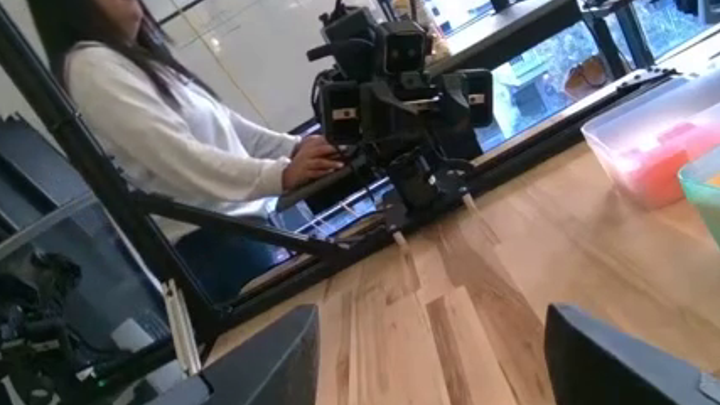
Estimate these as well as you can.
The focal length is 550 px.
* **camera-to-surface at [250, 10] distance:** 127 inches
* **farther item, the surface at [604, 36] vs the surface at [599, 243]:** the surface at [604, 36]
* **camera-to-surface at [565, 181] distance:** 25 inches
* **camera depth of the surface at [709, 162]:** 15 inches
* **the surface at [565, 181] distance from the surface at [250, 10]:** 115 inches
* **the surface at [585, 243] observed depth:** 19 inches
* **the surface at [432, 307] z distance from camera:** 21 inches
